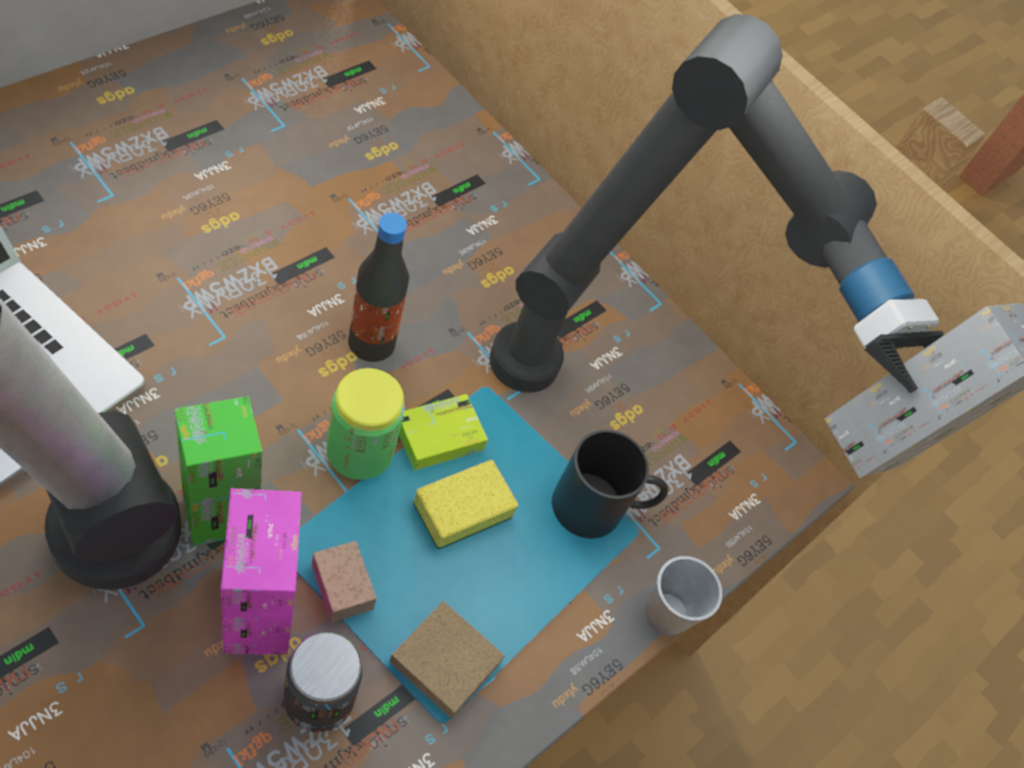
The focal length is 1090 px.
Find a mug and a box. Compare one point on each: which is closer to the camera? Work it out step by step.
Mug: at (608, 474), depth: about 131.5 cm
Box: at (941, 395), depth: about 101.9 cm
Depths: 101.9 < 131.5
Closer to the camera: box
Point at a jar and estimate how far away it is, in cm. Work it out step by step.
Pixel: (322, 682)
Edge pixels: (286, 673), (357, 690)
Size in pixels = sqrt((357 - 286)^2 + (690 - 673)^2) = 73 px
Actual size: about 6.9 cm
Depth = focal length * actual size / size in pixels = 1090 * 6.9 / 73 = 103.0 cm
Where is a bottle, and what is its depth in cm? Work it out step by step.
Pixel: (380, 293)
Edge pixels: (356, 283), (406, 291)
Size in pixels = sqrt((406 - 356)^2 + (291 - 283)^2) = 51 px
Actual size: about 5.8 cm
Depth = focal length * actual size / size in pixels = 1090 * 5.8 / 51 = 124.0 cm
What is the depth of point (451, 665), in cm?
114.7
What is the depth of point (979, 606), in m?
2.233
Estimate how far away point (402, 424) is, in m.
1.285
